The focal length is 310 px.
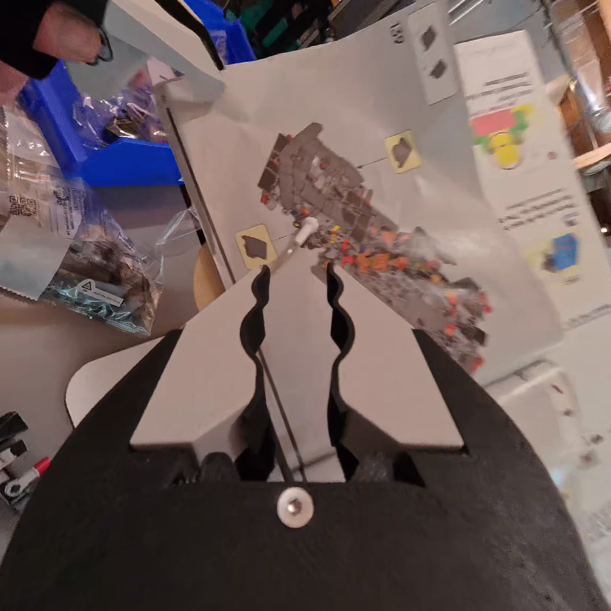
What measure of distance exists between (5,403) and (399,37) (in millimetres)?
377

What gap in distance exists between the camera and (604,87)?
466.1cm

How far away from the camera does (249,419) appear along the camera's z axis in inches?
2.78

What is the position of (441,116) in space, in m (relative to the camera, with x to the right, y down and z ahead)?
(0.093, -0.130, 0.207)

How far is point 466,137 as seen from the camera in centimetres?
21.1

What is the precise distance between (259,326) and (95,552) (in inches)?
2.67

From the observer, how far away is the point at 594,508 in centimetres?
23.6

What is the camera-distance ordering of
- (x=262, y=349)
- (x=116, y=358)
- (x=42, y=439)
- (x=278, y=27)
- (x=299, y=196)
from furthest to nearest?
(x=278, y=27), (x=116, y=358), (x=42, y=439), (x=299, y=196), (x=262, y=349)

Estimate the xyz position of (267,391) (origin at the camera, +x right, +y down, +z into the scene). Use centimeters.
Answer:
(-2.1, 4.7, 17.1)

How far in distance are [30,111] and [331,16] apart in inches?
21.52

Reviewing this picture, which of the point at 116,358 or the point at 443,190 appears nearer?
the point at 443,190

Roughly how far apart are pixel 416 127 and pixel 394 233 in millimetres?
77

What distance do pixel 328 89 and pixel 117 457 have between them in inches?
9.14

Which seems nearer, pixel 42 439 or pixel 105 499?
pixel 105 499

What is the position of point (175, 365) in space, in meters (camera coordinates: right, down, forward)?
(-0.034, 0.016, 0.080)

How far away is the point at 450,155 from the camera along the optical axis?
21.4 centimetres

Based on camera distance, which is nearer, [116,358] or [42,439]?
[42,439]

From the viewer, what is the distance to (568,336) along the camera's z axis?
0.774ft

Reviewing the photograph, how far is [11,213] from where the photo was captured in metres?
0.230

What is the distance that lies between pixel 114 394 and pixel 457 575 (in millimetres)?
74

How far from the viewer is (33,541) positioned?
0.160 feet

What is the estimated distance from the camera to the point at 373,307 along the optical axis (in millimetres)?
103

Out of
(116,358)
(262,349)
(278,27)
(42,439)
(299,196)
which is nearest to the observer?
(262,349)
